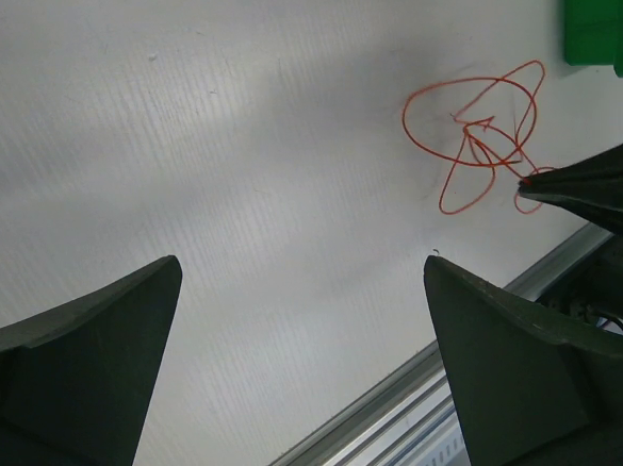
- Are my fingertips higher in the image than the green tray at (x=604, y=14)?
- No.
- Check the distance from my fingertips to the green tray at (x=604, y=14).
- 39.9cm.
